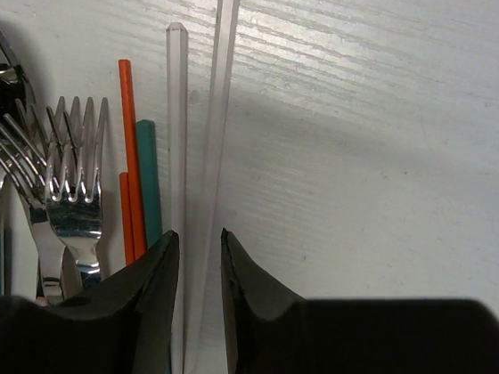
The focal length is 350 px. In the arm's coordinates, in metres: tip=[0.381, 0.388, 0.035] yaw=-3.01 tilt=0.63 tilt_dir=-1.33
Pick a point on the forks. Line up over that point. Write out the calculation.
Forks: pixel (76, 179)
Where the gripper would land: (203, 227)
Error right in the picture ≈ -0.053 m
Error up in the picture ≈ 0.025 m
Picture right, in the arm's axes = (cos(yaw), sin(yaw)) = (cos(-3.01), sin(-3.01)) = (-0.991, -0.131)
Picture up, in the arm's axes = (-sin(yaw), cos(yaw)) = (0.131, -0.991)
Move = error right × picture right + error up × picture up = -0.053 × (-0.991, -0.131) + 0.025 × (0.131, -0.991) = (0.056, -0.018) m
New position = tip + move = (0.381, 0.388) + (0.056, -0.018) = (0.437, 0.370) m
Length of the move = √(0.056² + (-0.018)²) = 0.059 m
Already lined up (within 0.02 m)? 0.059 ≥ 0.02, so no
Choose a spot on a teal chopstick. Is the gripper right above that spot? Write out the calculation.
Teal chopstick: pixel (149, 179)
Where the gripper would land: (203, 227)
Error right in the picture ≈ -0.024 m
Error up in the picture ≈ 0.023 m
Picture right, in the arm's axes = (cos(yaw), sin(yaw)) = (cos(-3.01), sin(-3.01)) = (-0.991, -0.131)
Picture up, in the arm's axes = (-sin(yaw), cos(yaw)) = (0.131, -0.991)
Move = error right × picture right + error up × picture up = -0.024 × (-0.991, -0.131) + 0.023 × (0.131, -0.991) = (0.027, -0.020) m
New position = tip + move = (0.381, 0.388) + (0.027, -0.020) = (0.408, 0.368) m
Length of the move = √(0.027² + (-0.020)²) = 0.034 m
Lined up (within 0.02 m)? 0.034 ≥ 0.02, so no
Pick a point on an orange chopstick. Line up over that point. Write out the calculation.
Orange chopstick: pixel (129, 142)
Where the gripper would land: (203, 227)
Error right in the picture ≈ -0.032 m
Error up in the picture ≈ 0.040 m
Picture right, in the arm's axes = (cos(yaw), sin(yaw)) = (cos(-3.01), sin(-3.01)) = (-0.991, -0.131)
Picture up, in the arm's axes = (-sin(yaw), cos(yaw)) = (0.131, -0.991)
Move = error right × picture right + error up × picture up = -0.032 × (-0.991, -0.131) + 0.040 × (0.131, -0.991) = (0.037, -0.035) m
New position = tip + move = (0.381, 0.388) + (0.037, -0.035) = (0.418, 0.353) m
Length of the move = √(0.037² + (-0.035)²) = 0.051 m
Already lined up (within 0.02 m)? 0.051 ≥ 0.02, so no
